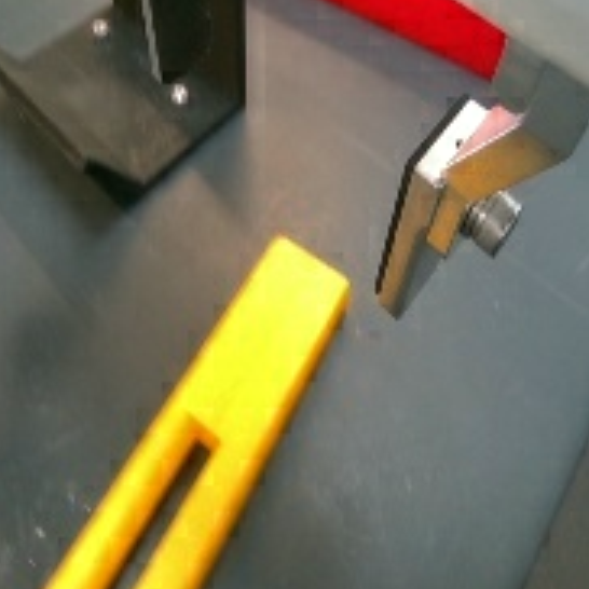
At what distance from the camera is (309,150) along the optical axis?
27.8cm

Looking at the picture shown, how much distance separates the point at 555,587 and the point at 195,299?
6.12 inches

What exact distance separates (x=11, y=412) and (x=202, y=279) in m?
0.090

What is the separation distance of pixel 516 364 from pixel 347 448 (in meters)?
0.080

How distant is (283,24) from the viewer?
1.094 feet

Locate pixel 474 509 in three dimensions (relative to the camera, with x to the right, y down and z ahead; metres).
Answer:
(0.066, 0.059, 0.194)

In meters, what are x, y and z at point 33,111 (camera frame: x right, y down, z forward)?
(-0.124, -0.065, 0.227)

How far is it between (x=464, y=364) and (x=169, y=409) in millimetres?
124

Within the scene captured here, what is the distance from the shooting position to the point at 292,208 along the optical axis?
257 millimetres

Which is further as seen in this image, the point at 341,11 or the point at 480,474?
the point at 341,11

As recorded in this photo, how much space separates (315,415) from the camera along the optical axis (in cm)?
20.7

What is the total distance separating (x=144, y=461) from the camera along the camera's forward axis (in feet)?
0.586

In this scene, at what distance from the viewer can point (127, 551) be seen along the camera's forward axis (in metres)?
0.172

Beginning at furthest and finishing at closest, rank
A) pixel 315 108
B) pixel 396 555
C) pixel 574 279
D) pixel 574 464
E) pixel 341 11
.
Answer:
pixel 341 11 → pixel 315 108 → pixel 574 279 → pixel 574 464 → pixel 396 555

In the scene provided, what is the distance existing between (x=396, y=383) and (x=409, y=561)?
5.3 centimetres

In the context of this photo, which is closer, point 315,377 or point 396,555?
point 396,555

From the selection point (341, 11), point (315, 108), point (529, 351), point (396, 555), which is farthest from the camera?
point (341, 11)

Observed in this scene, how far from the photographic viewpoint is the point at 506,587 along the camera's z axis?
0.600 feet

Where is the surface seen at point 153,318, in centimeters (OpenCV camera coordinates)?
(-6.3, 0.8, 22.2)

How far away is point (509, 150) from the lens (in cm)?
9.7

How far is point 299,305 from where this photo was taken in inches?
8.35

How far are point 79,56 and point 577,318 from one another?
291mm

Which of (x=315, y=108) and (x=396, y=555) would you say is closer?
(x=396, y=555)
